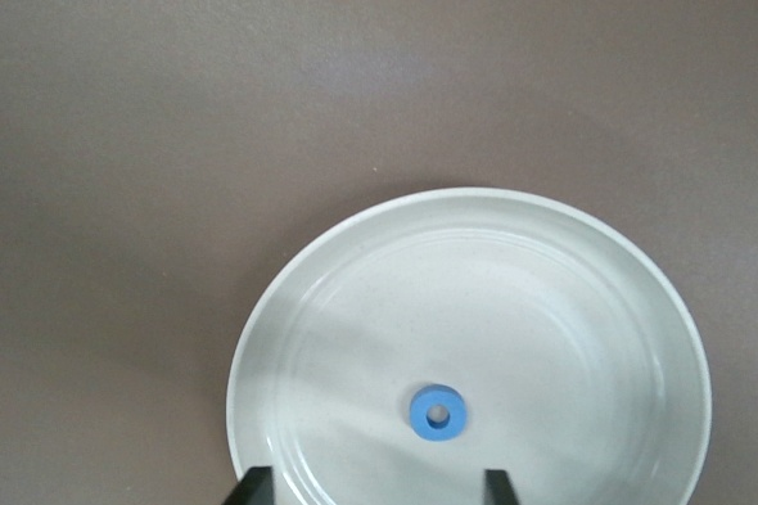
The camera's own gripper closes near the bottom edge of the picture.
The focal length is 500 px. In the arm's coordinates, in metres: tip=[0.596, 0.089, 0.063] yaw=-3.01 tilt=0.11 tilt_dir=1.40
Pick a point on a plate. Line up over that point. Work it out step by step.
Plate: at (492, 315)
Going straight down, the gripper lands at: (393, 413)
Gap right in the image ≈ 0.043 m
Gap up in the image ≈ 0.045 m
Image right, in the arm's axes = (cos(yaw), sin(yaw)) = (cos(-3.01), sin(-3.01)) = (-0.991, -0.131)
Image up, in the arm's axes = (-sin(yaw), cos(yaw)) = (0.131, -0.991)
Move = gap right * image right + gap up * image up = 0.043 * (-0.991, -0.131) + 0.045 * (0.131, -0.991) = (-0.037, -0.050) m
New position = tip + move = (0.596, 0.089) + (-0.037, -0.050) = (0.559, 0.039) m
Length of the move = sqrt((-0.037)^2 + (-0.050)^2) = 0.062 m
Already lined up (within 0.02 m)? 0.062 >= 0.02, so no
